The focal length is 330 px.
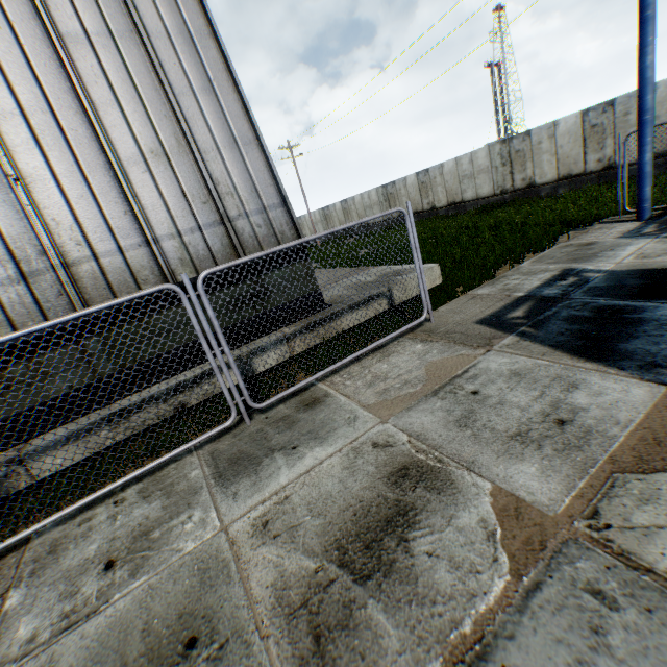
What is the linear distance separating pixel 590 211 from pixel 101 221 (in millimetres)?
13961

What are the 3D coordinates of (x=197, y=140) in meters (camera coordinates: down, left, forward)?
(-3.84, 2.70, 6.62)

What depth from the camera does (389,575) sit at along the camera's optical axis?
2291 millimetres

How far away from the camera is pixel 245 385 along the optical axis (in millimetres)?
4633

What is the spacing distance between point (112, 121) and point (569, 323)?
8.33m

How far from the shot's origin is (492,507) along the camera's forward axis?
2.54 metres

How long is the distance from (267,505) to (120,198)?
5.87 m

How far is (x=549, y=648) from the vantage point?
1729 mm

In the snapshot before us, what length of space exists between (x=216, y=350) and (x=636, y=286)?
6.47 metres

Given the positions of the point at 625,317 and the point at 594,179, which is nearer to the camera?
the point at 625,317

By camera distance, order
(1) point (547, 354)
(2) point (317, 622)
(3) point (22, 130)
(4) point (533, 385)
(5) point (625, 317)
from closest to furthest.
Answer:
1. (2) point (317, 622)
2. (4) point (533, 385)
3. (1) point (547, 354)
4. (5) point (625, 317)
5. (3) point (22, 130)

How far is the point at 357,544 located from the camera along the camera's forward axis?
2.57 meters

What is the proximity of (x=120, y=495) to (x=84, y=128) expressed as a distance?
6076 mm

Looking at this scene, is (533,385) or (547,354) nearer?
(533,385)

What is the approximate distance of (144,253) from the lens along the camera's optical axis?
20.0 ft

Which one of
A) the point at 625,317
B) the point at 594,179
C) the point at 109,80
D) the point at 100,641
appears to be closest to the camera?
the point at 100,641

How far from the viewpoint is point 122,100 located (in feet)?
20.0

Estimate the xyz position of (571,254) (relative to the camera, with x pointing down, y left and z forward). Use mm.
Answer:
(-1817, -5501, 7703)

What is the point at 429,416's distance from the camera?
376 centimetres

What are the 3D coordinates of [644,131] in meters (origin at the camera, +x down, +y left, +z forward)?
(-4.79, -7.39, 7.92)

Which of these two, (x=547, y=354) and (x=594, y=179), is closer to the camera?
(x=547, y=354)

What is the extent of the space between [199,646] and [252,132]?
8.07 metres

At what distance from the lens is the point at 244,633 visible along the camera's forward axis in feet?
7.27
